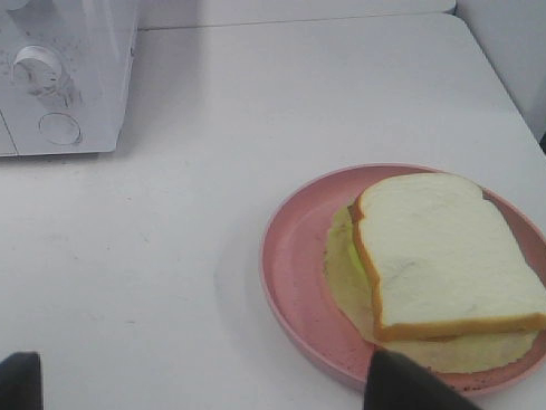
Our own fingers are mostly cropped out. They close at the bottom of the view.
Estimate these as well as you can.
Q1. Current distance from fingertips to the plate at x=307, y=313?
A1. 29.8cm

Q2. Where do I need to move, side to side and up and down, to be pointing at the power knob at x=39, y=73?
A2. left 12.1cm, then up 4.3cm

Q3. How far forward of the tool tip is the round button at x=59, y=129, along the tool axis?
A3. 40.5cm

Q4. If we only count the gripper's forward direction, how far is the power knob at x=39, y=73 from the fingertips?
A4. 35.8cm

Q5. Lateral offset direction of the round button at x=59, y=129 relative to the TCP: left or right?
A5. left

